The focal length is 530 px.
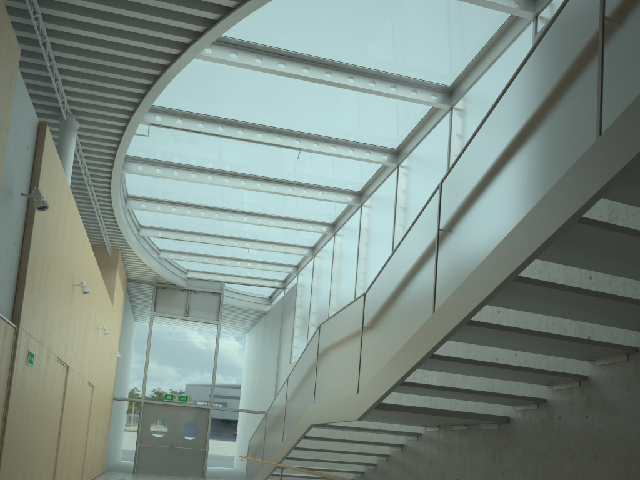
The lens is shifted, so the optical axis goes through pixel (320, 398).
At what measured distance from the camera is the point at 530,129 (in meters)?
2.91

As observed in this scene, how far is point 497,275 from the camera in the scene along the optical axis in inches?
119

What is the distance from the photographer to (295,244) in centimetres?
1357

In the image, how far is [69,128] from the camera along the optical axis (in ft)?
23.0

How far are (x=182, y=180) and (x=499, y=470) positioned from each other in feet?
24.9

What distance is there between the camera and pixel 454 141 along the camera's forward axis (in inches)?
278

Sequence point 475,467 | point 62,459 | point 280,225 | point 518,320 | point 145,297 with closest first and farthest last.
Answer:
point 518,320, point 475,467, point 62,459, point 280,225, point 145,297

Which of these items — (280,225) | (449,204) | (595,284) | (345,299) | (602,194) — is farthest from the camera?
(280,225)

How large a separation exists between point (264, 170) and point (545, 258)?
302 inches

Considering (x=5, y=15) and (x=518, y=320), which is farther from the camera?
(x=518, y=320)

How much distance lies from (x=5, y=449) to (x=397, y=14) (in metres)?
6.16

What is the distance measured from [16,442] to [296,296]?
35.2 feet

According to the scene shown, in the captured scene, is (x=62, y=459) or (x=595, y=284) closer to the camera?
(x=595, y=284)

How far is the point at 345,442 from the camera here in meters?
7.25

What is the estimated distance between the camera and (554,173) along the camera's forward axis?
268 cm

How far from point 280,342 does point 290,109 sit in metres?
9.26

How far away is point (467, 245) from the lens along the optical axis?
3.42 metres

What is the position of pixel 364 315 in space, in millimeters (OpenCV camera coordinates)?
(426, -809, 5138)

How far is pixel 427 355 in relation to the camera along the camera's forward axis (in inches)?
149

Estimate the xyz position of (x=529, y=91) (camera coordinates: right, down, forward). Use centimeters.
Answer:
(116, -171, 295)

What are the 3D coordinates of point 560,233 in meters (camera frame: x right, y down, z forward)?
(1.18, -0.81, 2.61)

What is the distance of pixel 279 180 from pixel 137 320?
297 inches

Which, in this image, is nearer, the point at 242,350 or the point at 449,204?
the point at 449,204
